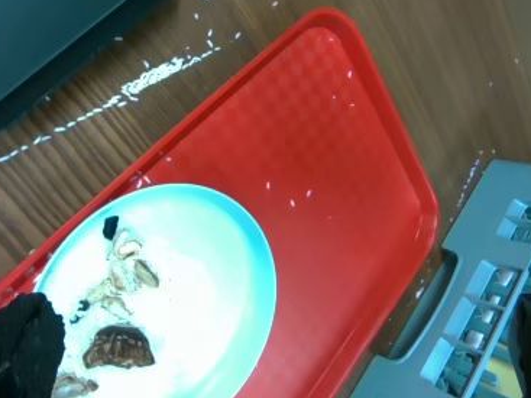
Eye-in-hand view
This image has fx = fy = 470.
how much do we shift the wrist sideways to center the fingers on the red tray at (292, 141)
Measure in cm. right by 0.7
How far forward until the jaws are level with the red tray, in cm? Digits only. 30.0
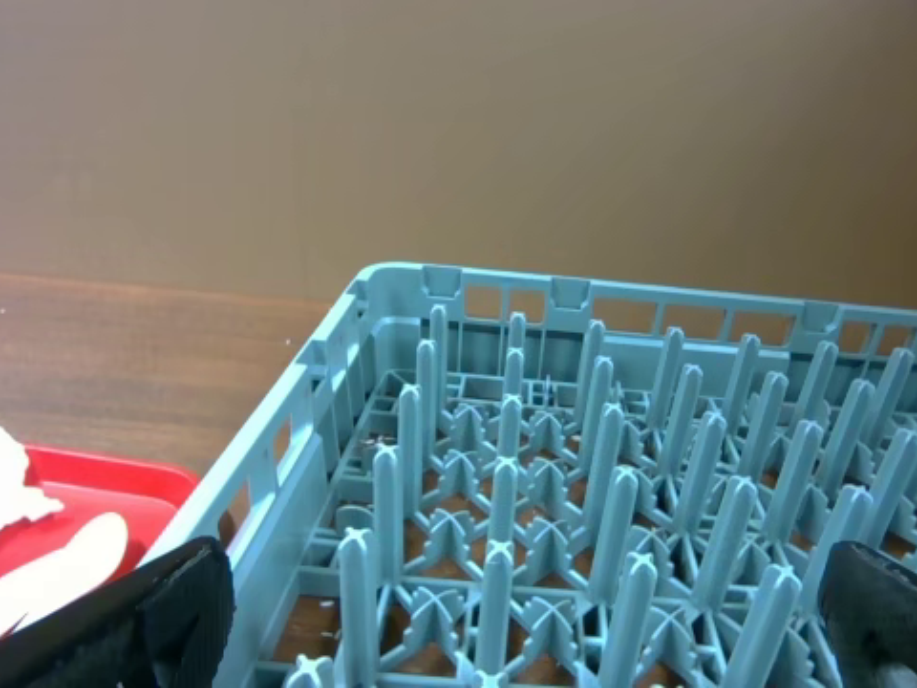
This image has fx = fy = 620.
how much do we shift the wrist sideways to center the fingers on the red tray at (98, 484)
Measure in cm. left by 24.8
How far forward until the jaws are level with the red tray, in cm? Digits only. 21.4
